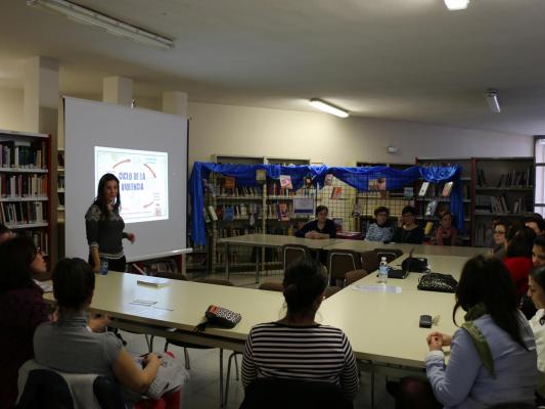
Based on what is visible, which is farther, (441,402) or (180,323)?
(180,323)

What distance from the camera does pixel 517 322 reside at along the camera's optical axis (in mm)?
1905

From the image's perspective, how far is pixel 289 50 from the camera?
5651 millimetres

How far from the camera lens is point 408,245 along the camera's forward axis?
6427 millimetres

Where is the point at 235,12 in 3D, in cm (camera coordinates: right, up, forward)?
(-33, 174, 446)

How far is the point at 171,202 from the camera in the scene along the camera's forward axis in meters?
7.12

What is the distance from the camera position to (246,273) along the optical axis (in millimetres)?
8683

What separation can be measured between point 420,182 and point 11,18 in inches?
260

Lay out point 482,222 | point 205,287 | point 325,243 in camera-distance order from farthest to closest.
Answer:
1. point 482,222
2. point 325,243
3. point 205,287

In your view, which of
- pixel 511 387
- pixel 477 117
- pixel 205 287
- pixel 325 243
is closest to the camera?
pixel 511 387

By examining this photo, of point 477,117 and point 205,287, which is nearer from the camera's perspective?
point 205,287

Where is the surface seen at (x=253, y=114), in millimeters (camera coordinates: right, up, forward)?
(-378, 1761, 9551)

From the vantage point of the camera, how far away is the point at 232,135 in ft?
30.7

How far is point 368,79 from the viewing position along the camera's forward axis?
23.1ft

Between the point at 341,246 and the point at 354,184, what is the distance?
2.47 m

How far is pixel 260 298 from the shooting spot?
3.38 metres

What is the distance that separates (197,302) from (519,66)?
5.25 m

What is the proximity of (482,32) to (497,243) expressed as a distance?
6.94 ft

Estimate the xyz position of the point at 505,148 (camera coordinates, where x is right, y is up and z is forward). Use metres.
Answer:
(6.02, 1.44, 12.75)

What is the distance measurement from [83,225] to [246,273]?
3569 millimetres

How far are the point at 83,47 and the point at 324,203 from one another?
19.1 ft

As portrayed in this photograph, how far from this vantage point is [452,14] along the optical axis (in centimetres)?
437
